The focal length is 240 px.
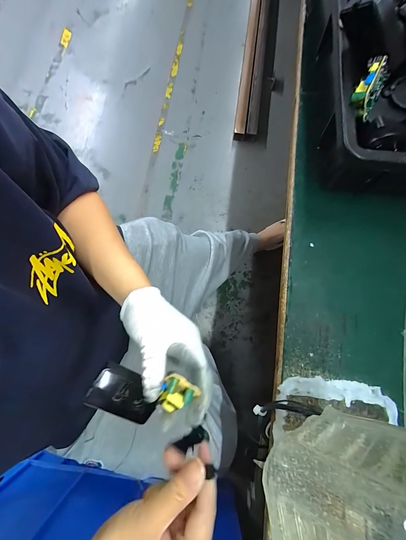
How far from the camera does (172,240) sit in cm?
52.0

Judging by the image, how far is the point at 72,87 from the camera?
3.986 feet

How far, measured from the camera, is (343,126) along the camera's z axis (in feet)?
0.753

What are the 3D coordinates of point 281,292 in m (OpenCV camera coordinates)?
(0.092, 0.026, 0.276)

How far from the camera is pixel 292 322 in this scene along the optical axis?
0.262m

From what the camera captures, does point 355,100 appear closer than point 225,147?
Yes

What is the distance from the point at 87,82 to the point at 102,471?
1.606 m

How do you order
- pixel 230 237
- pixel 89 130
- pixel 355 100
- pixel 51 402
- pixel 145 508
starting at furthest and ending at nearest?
pixel 89 130 → pixel 230 237 → pixel 51 402 → pixel 355 100 → pixel 145 508

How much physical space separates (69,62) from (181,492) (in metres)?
1.767

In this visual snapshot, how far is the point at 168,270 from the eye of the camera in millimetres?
492

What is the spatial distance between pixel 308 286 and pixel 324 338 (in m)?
0.059

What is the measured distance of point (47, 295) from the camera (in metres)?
0.261

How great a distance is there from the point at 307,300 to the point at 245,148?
109.6 centimetres

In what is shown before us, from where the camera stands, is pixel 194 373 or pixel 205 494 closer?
pixel 205 494

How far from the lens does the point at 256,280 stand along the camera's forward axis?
0.992 m

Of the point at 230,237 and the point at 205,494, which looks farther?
the point at 230,237

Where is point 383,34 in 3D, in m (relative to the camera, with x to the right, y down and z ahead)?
(0.176, -0.231, 0.230)

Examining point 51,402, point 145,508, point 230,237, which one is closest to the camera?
point 145,508

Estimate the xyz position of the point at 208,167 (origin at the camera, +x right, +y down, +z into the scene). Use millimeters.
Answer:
(28, -508, 1161)

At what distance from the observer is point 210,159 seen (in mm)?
1167

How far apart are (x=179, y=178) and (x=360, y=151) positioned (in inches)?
36.76

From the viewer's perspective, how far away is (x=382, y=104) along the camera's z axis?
0.249 meters

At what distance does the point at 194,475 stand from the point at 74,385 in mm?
203
